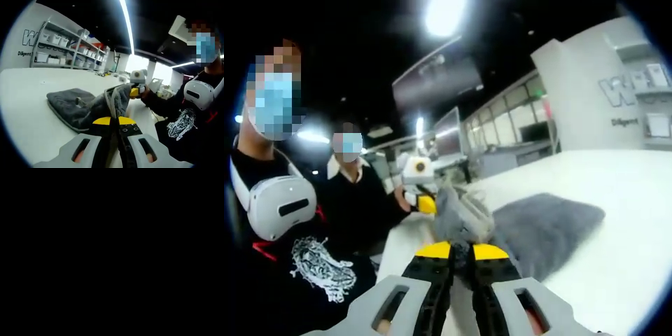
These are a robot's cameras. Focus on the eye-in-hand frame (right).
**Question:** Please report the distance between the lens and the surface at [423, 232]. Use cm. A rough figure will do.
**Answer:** About 34 cm.

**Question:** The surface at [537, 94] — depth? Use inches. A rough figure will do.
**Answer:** About 115 in.

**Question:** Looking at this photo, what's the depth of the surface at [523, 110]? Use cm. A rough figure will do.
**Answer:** About 357 cm.

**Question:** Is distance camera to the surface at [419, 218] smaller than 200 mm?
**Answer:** No.

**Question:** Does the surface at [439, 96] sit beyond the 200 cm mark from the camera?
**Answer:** No.

